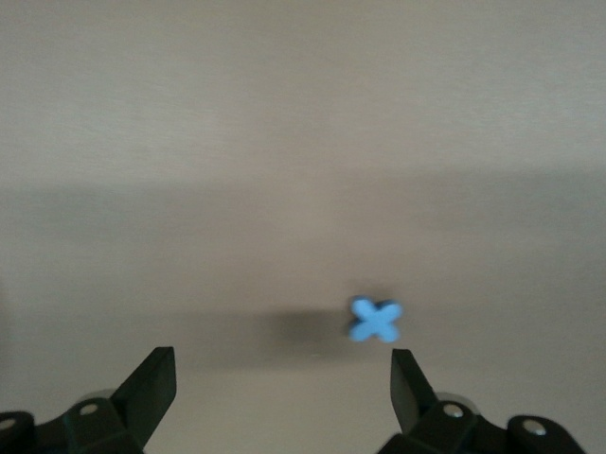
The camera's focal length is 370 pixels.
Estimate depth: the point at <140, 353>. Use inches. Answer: 8.5 in.
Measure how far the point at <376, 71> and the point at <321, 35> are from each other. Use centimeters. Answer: 3.2 cm.
